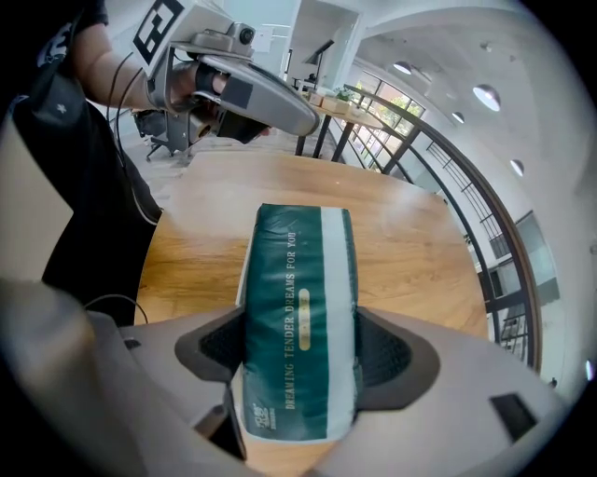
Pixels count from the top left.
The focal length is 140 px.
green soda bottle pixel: Not in the image
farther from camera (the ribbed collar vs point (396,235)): Not in this picture
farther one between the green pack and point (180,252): Point (180,252)
